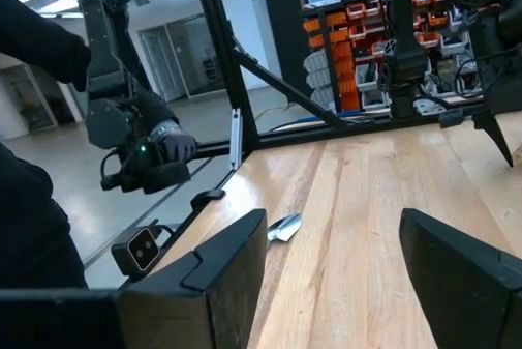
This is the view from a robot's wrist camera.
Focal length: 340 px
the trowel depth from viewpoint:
451 mm
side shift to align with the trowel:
Left: 34 mm
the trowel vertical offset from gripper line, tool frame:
Down: 185 mm
